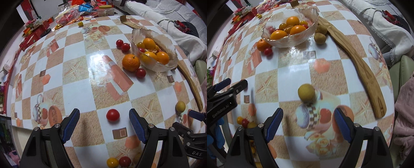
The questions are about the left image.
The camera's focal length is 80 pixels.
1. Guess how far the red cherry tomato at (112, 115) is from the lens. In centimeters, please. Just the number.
12.0
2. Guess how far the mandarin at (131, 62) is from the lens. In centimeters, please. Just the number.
13.8
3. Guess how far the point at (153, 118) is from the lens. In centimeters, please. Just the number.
12.6
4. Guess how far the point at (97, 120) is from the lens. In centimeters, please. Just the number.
13.4
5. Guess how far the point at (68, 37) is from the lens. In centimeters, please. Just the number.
22.1
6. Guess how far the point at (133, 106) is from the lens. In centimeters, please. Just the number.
13.8
